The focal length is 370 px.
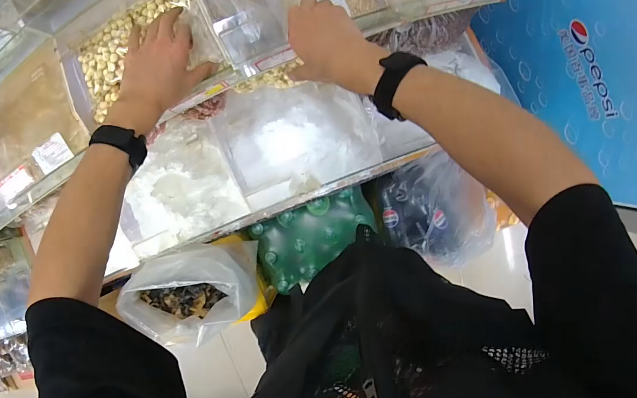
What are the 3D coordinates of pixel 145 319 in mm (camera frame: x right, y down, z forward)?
(-410, 282, 762)

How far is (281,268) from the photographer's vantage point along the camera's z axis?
89.9cm

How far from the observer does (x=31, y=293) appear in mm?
233

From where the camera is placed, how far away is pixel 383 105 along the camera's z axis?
329 mm

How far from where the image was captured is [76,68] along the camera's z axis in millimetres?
450

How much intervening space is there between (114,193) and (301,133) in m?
0.484

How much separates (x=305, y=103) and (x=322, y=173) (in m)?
0.157

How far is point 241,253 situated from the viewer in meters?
0.864

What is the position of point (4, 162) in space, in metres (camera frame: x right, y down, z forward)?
(-0.510, -0.086, 0.436)

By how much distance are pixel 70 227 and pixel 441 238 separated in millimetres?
765

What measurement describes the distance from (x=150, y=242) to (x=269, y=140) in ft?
1.138

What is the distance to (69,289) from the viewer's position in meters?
0.241

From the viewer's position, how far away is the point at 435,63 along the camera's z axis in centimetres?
66.2

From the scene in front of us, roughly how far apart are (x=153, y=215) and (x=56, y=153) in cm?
32.6

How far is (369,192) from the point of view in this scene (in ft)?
3.214

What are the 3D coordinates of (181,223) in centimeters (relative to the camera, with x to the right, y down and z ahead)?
(-29.2, 4.9, 74.0)

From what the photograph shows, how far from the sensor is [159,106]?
1.246 feet

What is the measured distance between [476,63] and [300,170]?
438 mm
